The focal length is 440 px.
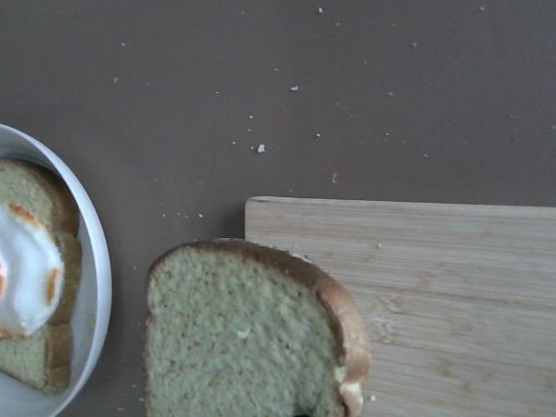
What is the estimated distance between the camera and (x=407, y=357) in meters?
0.205

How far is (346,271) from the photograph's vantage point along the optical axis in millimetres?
219

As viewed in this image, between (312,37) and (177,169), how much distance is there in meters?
0.121

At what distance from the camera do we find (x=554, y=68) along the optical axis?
0.651ft

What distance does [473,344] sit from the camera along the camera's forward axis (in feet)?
0.633

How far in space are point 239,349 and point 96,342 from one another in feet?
0.563

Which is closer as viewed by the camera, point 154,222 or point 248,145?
point 248,145

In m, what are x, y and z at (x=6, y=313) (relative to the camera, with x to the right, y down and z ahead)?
(-0.182, 0.070, 0.298)

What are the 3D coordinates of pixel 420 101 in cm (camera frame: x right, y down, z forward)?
(7.3, -5.5, 22.5)

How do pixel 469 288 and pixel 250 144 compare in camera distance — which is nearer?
pixel 469 288

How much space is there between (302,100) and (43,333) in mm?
231

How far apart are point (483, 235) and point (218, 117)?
0.170 meters

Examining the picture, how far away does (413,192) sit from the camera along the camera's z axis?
0.750ft

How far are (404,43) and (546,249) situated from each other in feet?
0.401

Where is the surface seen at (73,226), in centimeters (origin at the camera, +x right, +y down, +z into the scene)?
(-13.9, 1.2, 30.2)

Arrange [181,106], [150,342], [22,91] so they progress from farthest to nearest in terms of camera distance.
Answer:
[22,91], [181,106], [150,342]

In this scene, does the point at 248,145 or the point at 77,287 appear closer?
the point at 248,145

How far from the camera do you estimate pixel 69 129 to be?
33.8cm

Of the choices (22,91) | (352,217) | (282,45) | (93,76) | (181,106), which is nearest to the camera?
(352,217)

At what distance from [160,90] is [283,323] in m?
0.210

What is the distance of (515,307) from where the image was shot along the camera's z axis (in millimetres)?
186

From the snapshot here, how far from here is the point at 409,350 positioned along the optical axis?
0.670ft

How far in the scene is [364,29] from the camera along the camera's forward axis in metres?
0.237
